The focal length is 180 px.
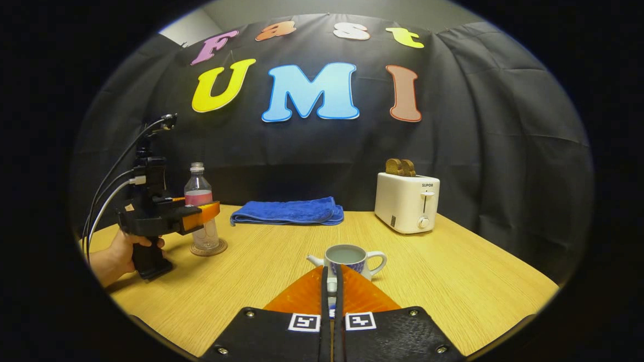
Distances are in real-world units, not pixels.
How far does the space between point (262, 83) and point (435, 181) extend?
729mm

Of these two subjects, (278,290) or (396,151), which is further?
(396,151)

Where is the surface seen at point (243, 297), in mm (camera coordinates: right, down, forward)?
(-112, 178, 173)

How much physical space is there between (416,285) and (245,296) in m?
0.254

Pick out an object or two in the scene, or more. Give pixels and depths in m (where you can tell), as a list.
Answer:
- folded blue towel [288, 211]: 0.525 m
- small white lid [331, 286]
- wooden table [473, 274]
- white teapot [348, 258]: 0.217 m
- white toaster [405, 203]: 0.397 m

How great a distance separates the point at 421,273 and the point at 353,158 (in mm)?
483

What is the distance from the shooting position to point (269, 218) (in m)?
0.499

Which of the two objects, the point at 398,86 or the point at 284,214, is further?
the point at 398,86

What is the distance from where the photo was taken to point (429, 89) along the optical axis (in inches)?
22.79

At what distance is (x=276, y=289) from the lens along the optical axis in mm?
203

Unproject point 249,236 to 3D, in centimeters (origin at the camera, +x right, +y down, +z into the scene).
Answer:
(-18.2, 15.5, 39.3)

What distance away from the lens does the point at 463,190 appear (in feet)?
1.780

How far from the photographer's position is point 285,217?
50.4 centimetres

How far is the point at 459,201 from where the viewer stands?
555mm

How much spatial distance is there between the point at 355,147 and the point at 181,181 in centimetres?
76.7

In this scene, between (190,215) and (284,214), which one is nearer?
(190,215)

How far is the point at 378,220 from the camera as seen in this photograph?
54.1cm

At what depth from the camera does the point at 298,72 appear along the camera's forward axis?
1.922 ft
